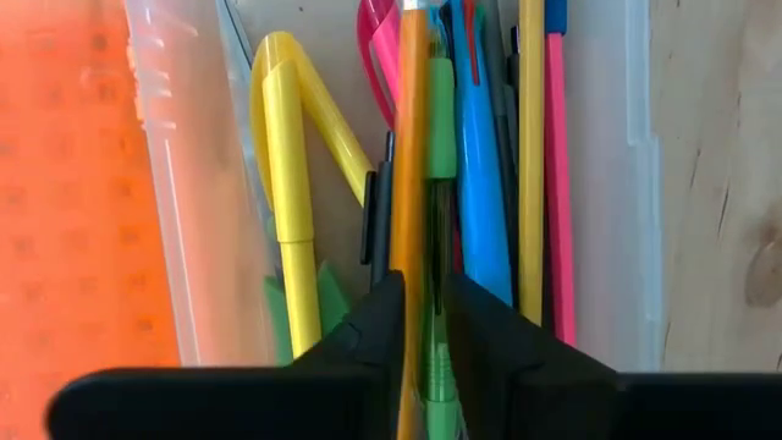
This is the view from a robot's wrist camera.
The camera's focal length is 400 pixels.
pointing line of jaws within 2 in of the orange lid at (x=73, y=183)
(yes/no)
No
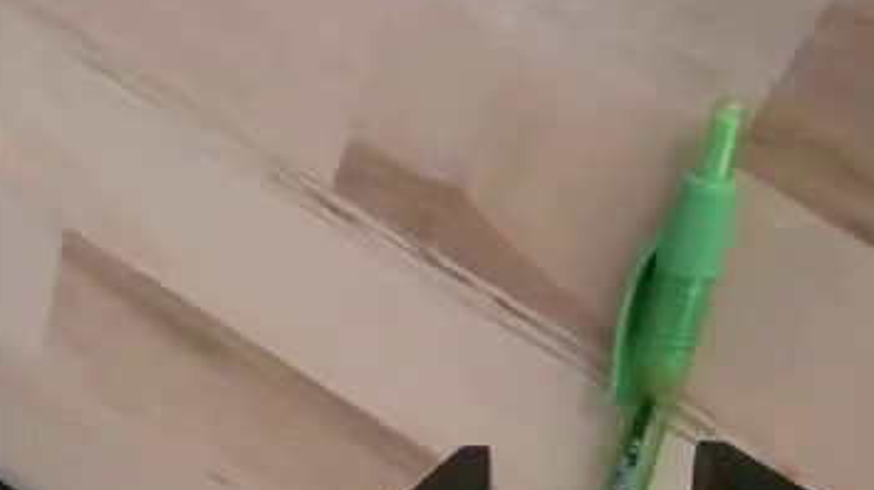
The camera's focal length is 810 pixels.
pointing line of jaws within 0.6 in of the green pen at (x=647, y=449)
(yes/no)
No
